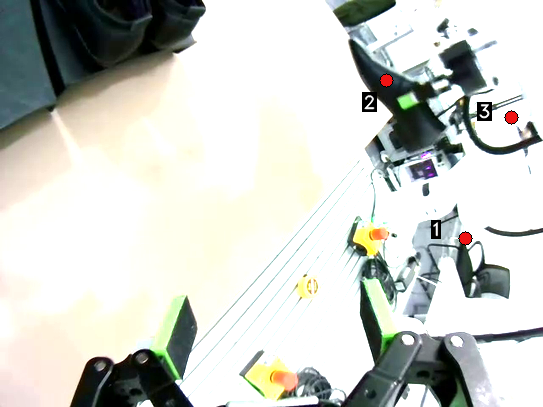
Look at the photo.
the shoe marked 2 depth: 53.8cm
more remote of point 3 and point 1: Point 1
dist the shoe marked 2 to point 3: 271.1cm
